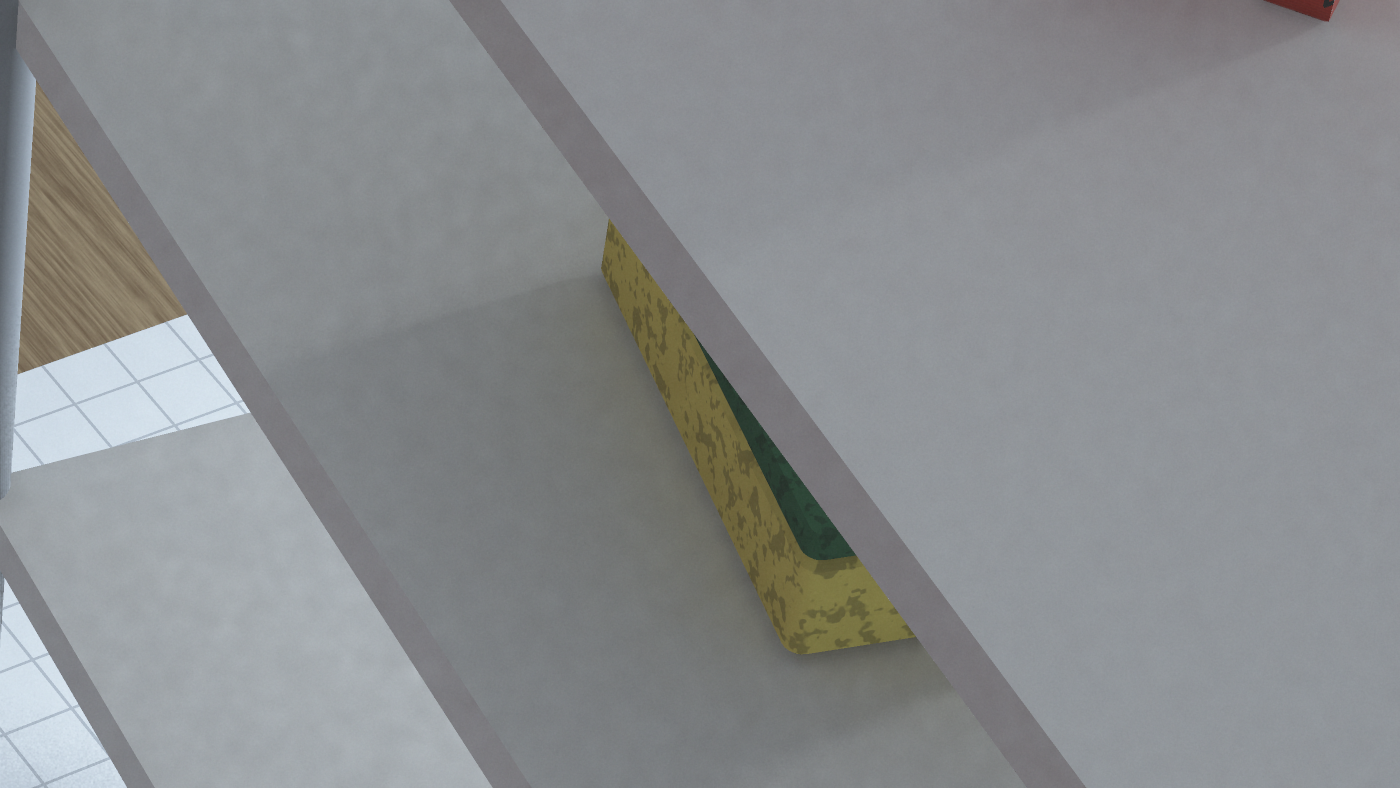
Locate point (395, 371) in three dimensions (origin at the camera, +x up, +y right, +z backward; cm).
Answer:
(0.4, -5.5, -98.1)

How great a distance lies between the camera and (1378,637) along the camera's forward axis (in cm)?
76.5

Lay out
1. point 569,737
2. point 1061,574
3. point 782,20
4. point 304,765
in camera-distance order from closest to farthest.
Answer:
point 1061,574, point 782,20, point 569,737, point 304,765

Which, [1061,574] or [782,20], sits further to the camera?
[782,20]

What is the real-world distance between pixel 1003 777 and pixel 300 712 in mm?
222

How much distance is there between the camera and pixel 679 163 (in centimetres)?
82.2

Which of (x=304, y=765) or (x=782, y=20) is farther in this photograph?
(x=304, y=765)

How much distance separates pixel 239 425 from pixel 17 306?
0.077 metres

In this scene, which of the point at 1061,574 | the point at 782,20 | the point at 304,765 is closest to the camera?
the point at 1061,574

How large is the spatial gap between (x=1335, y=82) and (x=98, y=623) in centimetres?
35.4

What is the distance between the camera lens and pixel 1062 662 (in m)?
0.753

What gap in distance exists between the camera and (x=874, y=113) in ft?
2.748

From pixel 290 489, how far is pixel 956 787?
268 millimetres

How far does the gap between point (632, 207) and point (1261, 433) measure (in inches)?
4.03

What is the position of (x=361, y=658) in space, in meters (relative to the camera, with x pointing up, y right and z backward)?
(-0.055, -0.070, -1.117)

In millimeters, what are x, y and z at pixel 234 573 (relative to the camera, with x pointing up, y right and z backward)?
(-38, -97, -1130)

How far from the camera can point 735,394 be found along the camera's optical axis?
945 mm

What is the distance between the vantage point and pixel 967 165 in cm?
83.1

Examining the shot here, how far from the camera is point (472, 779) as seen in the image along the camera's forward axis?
1.096 metres

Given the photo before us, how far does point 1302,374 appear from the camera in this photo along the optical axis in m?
0.805

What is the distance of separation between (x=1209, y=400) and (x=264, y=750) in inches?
13.60

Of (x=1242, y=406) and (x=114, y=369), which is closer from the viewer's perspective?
(x=1242, y=406)

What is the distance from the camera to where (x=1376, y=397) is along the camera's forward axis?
80.3 centimetres
